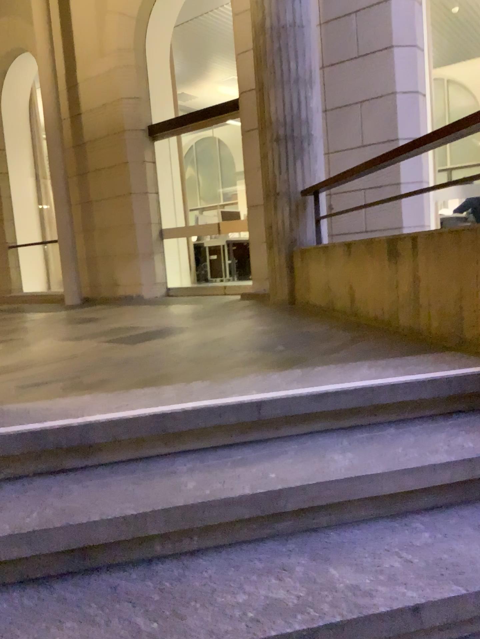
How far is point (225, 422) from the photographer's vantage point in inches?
67.6

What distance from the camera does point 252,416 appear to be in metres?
1.74

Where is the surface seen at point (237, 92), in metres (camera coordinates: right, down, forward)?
(-0.01, -1.91, 4.62)

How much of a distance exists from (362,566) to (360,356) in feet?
3.45

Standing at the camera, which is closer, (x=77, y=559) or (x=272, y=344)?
(x=77, y=559)

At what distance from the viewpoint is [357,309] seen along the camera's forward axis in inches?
127

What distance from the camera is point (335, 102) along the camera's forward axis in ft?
16.1

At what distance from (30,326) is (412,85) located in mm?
3805

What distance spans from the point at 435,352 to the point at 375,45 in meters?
3.49

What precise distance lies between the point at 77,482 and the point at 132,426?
0.22m

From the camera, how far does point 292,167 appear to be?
4.33 meters

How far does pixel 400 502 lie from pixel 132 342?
1.91 metres

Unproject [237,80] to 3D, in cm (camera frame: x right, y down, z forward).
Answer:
(-1, -201, 460)

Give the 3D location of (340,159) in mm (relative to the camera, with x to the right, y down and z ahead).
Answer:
(945, -1429, 4980)

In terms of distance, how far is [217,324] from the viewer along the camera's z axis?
3541mm

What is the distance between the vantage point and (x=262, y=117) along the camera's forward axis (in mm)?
4520

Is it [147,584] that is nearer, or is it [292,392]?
[147,584]

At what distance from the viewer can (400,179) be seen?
4.77 metres

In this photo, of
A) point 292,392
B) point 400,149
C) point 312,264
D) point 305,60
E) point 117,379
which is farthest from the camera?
point 305,60

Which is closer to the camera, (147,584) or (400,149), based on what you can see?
(147,584)

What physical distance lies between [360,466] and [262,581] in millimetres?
424

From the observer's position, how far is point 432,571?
4.11 ft

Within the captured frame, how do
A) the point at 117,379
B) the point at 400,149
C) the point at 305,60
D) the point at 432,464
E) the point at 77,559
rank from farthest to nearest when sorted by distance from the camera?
the point at 305,60 > the point at 400,149 > the point at 117,379 > the point at 432,464 > the point at 77,559
